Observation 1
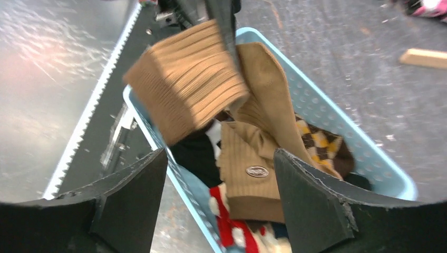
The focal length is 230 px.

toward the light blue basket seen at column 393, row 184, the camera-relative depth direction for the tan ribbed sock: farther
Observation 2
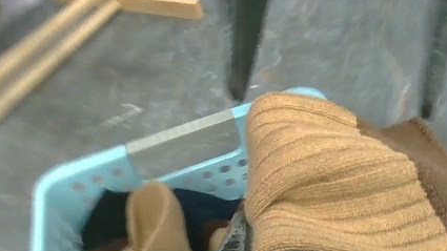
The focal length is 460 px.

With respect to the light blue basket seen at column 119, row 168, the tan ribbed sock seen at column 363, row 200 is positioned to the right in the frame.
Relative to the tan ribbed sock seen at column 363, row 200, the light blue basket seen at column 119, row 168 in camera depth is farther.
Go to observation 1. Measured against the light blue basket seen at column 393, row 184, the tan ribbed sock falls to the left in the image.
